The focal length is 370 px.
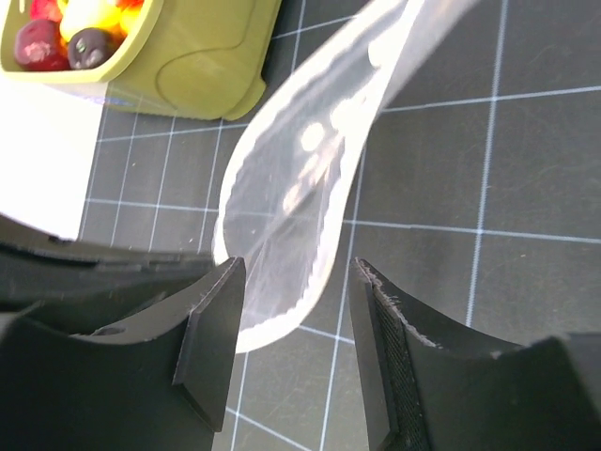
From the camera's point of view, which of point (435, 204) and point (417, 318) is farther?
point (435, 204)

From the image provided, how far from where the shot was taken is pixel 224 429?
39.6 cm

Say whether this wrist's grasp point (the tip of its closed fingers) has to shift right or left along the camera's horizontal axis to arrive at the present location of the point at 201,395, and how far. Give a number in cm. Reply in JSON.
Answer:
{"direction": "left", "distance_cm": 2.2}

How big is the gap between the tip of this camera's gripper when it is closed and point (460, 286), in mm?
189

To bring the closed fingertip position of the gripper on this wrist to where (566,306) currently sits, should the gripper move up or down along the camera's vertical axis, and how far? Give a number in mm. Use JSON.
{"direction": "down", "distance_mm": 38}

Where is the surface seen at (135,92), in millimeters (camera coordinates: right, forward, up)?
(-169, 371, 134)

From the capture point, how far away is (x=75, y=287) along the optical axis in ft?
0.471

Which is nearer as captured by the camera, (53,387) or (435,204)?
(53,387)

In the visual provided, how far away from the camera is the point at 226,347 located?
0.115m

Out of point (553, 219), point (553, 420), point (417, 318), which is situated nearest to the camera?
point (553, 420)

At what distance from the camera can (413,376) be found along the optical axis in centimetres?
6.5

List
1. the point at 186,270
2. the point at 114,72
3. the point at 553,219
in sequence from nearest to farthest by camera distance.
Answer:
the point at 186,270
the point at 553,219
the point at 114,72

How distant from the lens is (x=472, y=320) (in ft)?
0.912

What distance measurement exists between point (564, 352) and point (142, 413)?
0.062 meters

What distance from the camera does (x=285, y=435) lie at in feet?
1.160

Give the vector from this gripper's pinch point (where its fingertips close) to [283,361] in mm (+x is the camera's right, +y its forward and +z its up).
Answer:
(-16, 218, -118)

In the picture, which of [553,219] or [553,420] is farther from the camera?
[553,219]

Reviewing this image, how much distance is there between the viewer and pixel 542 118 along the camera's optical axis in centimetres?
27.1

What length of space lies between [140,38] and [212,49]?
0.077m

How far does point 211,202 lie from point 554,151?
1.168 feet

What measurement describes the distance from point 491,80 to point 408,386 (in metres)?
0.302

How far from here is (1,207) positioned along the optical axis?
59.2cm

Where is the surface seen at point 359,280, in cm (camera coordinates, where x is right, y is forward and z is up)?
(2.0, 12.6, -1.9)

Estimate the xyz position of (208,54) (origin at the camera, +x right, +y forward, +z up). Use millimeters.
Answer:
(-92, 357, 166)

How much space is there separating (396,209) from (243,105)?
0.227 meters

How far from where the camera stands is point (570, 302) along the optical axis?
24.6 centimetres

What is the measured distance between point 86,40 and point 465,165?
1.285 feet
